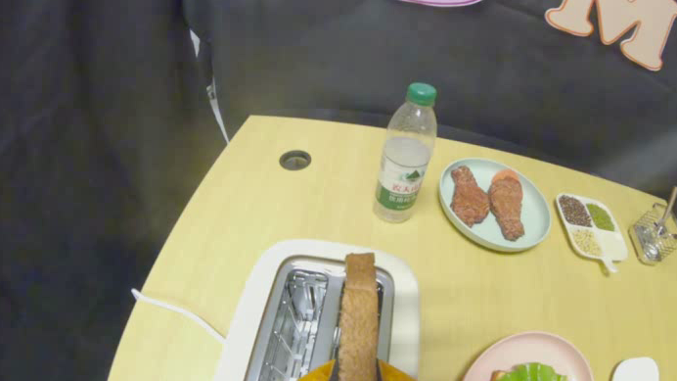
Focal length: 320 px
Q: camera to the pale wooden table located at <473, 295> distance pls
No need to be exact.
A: Looks like 39cm.
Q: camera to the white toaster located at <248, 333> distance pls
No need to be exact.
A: Looks like 18cm.
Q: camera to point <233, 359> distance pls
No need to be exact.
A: Looks like 17cm.
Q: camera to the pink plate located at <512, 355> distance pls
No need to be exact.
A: Looks like 30cm.
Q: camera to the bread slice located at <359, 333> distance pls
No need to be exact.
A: Looks like 12cm.
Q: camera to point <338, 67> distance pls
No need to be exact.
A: Looks like 68cm.
